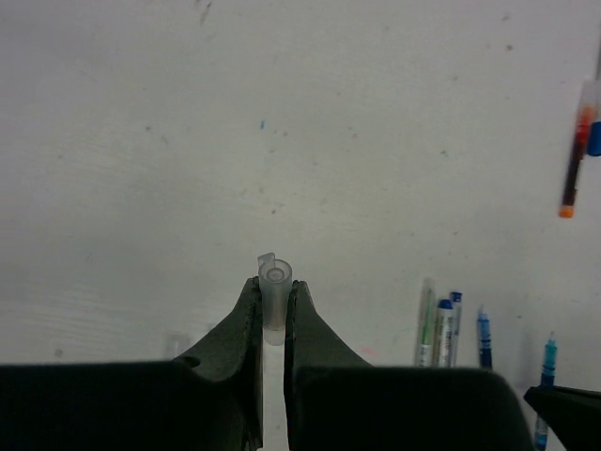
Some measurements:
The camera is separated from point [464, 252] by 31.9 centimetres.
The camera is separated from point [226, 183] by 25.8 centimetres.
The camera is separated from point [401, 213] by 30.0 centimetres.
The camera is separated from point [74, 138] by 22.9 centimetres.
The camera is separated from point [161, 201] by 24.5 centimetres.
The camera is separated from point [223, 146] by 25.7 centimetres.
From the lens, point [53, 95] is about 22.6 centimetres away.
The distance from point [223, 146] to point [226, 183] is 2.6 centimetres.
